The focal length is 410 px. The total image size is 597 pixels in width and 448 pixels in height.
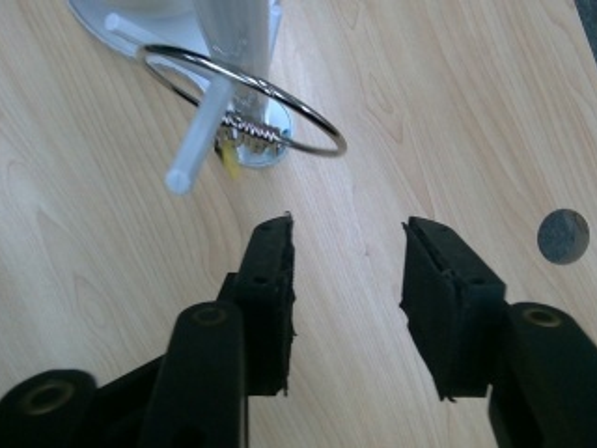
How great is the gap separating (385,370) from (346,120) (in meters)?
0.212

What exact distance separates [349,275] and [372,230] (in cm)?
4.1

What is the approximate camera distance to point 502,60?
33.5 cm

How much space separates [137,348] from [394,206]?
9.30 inches

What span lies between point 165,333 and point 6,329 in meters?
0.118

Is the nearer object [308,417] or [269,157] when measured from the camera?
[269,157]

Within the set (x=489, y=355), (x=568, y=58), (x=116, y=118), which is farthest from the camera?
(x=568, y=58)

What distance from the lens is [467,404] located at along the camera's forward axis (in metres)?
0.350

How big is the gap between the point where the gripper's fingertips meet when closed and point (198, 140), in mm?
51

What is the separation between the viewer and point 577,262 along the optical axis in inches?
13.79

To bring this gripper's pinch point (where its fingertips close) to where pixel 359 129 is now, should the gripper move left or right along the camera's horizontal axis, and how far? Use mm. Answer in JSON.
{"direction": "right", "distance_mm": 36}

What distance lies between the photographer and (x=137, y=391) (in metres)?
0.064

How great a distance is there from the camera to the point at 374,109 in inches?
12.94

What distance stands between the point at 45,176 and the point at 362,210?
0.246 metres

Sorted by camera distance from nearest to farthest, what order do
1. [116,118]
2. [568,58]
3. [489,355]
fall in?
[489,355]
[116,118]
[568,58]

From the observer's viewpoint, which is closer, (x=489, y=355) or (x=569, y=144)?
(x=489, y=355)

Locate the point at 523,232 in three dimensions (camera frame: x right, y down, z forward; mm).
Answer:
(196, 7, 345)

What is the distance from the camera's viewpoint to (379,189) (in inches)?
13.09

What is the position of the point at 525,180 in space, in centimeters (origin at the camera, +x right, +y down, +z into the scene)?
(19.6, -3.8, 34.2)

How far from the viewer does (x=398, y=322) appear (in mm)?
340

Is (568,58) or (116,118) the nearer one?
(116,118)

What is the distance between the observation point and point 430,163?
0.335 m

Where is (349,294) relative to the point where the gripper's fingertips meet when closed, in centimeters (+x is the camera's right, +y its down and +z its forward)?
(2.9, 5.1, 22.4)

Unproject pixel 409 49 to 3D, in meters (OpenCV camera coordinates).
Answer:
(0.091, -0.143, 0.328)

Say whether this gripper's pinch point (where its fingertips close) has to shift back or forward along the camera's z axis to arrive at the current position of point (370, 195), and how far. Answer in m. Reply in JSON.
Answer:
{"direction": "forward", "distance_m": 0.220}

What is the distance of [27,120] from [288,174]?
200mm

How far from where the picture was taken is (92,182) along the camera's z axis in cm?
31.6
